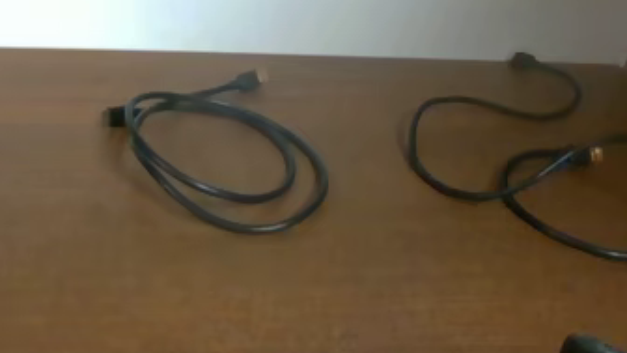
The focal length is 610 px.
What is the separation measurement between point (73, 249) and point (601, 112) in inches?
19.97

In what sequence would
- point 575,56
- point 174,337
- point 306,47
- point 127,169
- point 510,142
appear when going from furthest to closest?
point 575,56 > point 306,47 > point 510,142 > point 127,169 > point 174,337

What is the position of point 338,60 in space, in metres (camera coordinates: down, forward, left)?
(-0.122, 0.635, -0.025)

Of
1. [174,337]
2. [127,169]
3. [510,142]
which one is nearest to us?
[174,337]

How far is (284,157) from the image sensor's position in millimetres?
464

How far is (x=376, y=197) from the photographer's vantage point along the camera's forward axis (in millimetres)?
435

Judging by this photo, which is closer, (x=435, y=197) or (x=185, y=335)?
(x=185, y=335)

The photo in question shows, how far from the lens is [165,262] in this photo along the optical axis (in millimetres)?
350

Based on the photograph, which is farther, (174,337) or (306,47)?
(306,47)

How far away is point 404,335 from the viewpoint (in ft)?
1.091

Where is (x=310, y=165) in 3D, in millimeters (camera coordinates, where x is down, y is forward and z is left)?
(-9, 460, 3)

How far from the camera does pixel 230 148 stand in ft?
1.522

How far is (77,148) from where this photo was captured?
0.435 m

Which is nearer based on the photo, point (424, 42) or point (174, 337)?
point (174, 337)

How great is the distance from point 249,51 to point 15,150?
273 mm

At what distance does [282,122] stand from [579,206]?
0.774 ft

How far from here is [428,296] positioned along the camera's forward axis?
0.361m

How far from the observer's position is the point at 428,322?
343 mm

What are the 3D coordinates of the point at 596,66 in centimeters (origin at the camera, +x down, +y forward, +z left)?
(-12.8, 72.1, -32.5)

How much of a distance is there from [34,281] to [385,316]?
19.3 cm

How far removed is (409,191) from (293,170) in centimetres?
8.5

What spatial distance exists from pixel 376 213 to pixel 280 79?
213mm

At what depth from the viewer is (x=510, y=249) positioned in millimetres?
408
